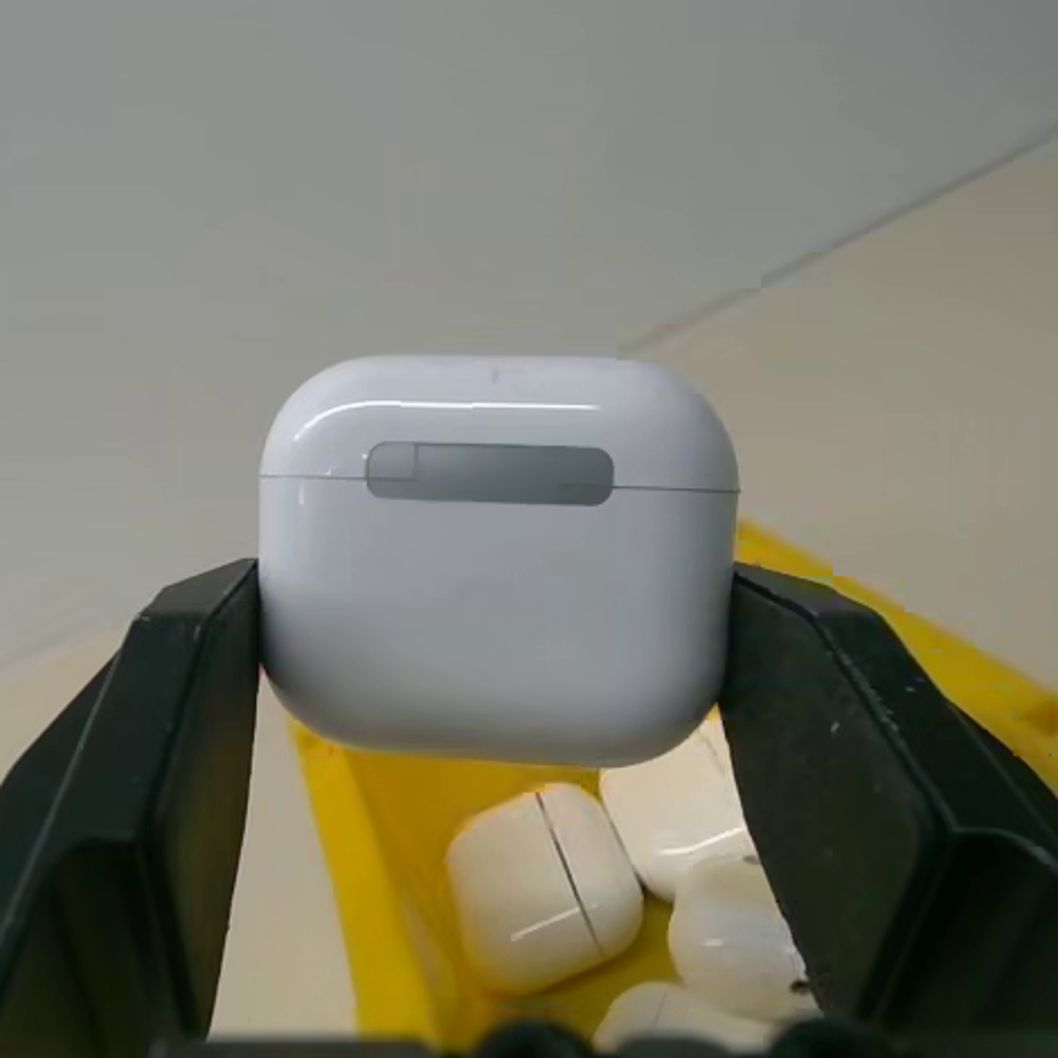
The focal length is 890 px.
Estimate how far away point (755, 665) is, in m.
0.09
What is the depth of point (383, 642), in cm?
9.0
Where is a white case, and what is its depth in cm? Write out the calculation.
Position in the image: (496, 552)
Edge pixels: (261, 546), (733, 569)
Span in the image = √((733 - 261)² + (569 - 546)²) = 473 px
Physical span ≈ 4.8 cm
Depth = focal length × physical span / span in the image = 890 × 4.8 / 473 = 9.0 cm
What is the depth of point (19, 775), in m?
0.06
